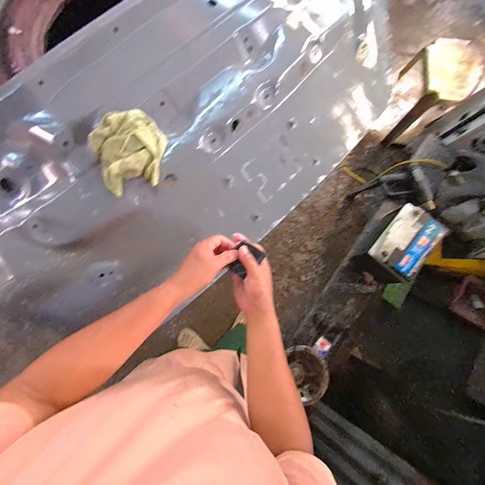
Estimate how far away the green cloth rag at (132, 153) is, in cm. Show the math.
Edge pixels: (119, 111), (119, 197)
Real size ≈ 16.9 cm
Size in the image = 197 - 111 = 86 px
Focal length ≈ 250 px
Distance = focal length * real size / size in the image = 250 * 16.9 / 86 = 49.1 cm
